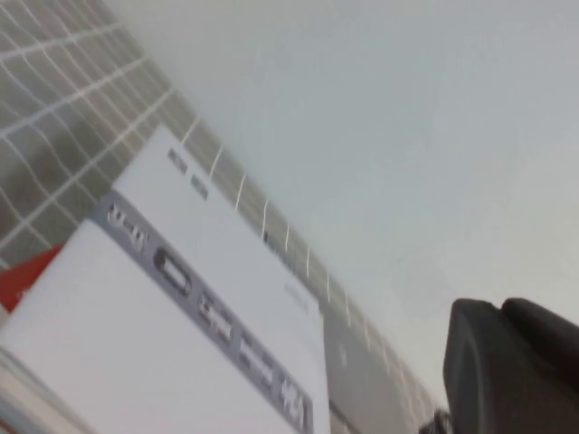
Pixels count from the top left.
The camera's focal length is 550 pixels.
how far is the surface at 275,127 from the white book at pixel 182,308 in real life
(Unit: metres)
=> 0.489 metres.
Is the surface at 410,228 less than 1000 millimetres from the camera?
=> Yes.
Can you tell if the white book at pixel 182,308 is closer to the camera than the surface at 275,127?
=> Yes.
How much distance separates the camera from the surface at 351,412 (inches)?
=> 22.3 inches.
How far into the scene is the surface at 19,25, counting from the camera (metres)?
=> 0.470 metres.
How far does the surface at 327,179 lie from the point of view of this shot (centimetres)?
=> 77.8 centimetres.
